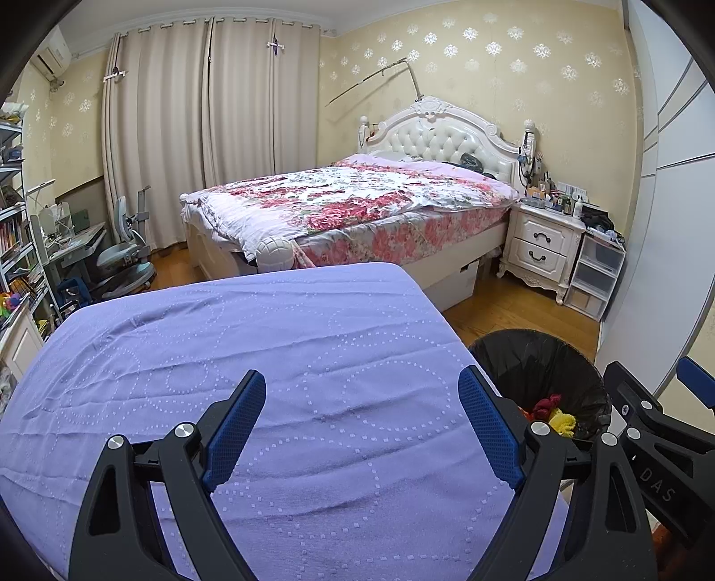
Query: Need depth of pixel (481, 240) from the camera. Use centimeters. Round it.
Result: 143 cm
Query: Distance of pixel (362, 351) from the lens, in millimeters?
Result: 301 mm
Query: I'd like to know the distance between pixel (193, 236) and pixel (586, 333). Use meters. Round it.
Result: 2.75 m
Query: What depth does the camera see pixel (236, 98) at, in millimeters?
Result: 2049 mm
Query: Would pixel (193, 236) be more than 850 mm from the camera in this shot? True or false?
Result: true
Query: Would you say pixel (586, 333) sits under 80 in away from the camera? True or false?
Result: true
